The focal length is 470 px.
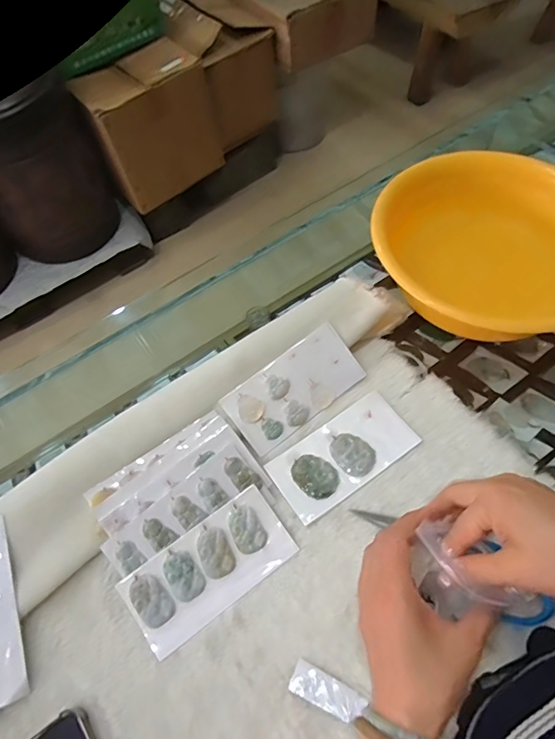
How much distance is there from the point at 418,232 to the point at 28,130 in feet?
4.492

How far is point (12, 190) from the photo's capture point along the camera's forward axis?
1482 millimetres

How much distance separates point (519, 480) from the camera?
0.332 m

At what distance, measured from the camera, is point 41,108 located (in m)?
1.435

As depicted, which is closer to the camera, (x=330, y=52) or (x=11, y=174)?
(x=11, y=174)

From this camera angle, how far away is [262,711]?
15.52 inches

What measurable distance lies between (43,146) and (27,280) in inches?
17.82

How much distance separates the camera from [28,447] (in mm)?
701

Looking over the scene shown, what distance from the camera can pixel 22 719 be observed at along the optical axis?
1.309ft

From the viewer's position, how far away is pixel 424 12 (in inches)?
82.69

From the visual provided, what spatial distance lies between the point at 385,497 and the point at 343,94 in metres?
2.256

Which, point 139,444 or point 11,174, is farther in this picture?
point 11,174

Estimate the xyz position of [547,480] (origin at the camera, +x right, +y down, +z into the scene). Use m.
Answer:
(0.275, 0.113, 0.482)

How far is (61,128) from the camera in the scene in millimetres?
1505

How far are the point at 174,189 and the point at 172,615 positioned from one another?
5.343 ft

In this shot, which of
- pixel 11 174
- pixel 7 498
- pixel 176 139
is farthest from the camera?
pixel 176 139

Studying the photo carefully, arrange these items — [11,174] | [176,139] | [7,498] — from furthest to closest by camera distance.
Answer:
[176,139], [11,174], [7,498]

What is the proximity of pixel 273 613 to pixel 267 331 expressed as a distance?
0.962 ft

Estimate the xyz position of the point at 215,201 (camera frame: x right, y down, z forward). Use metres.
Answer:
(-0.256, -0.696, 1.963)

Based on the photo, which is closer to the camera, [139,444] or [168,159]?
[139,444]

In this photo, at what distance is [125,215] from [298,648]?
1695mm

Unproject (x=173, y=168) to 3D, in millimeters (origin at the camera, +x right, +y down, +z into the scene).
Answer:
(-371, -717, 1687)

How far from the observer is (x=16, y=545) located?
1.488 feet
